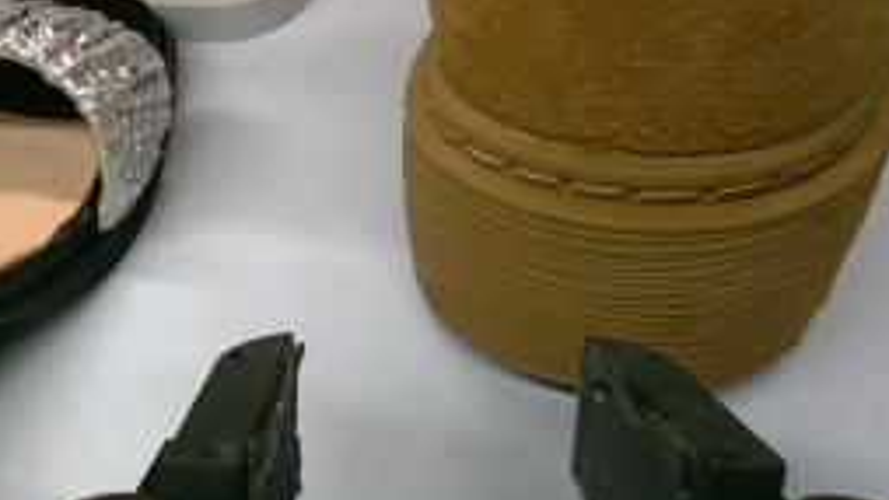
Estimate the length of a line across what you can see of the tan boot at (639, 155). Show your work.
True size: about 7.5 cm
Opposite edges: (407, 155), (887, 155)
Apparent size = 887 - 407 = 480 px
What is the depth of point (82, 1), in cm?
23.3
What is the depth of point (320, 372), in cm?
16.0
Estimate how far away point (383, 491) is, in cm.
14.2
